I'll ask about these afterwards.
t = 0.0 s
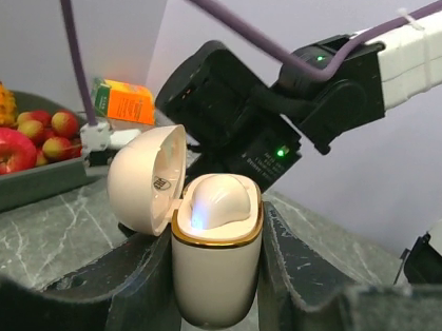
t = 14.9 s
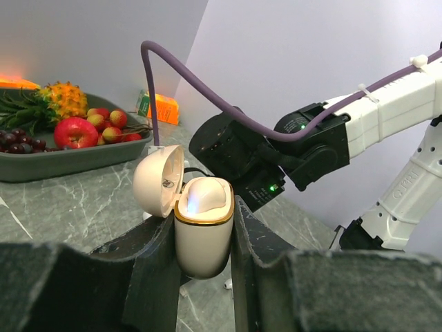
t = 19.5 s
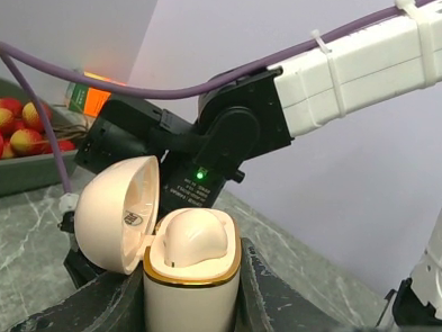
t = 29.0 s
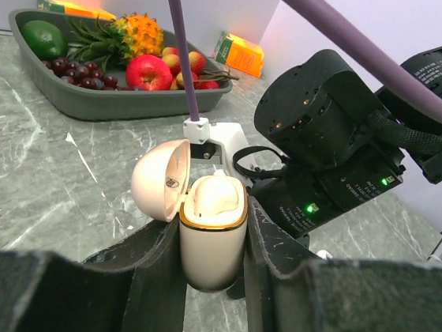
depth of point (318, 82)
7.1 inches
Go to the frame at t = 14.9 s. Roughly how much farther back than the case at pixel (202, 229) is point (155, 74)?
31.6 inches
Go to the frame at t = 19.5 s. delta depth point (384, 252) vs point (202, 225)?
26.5 inches
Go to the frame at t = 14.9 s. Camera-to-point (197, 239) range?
3.8 inches
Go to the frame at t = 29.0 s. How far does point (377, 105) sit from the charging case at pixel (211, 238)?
5.8 inches
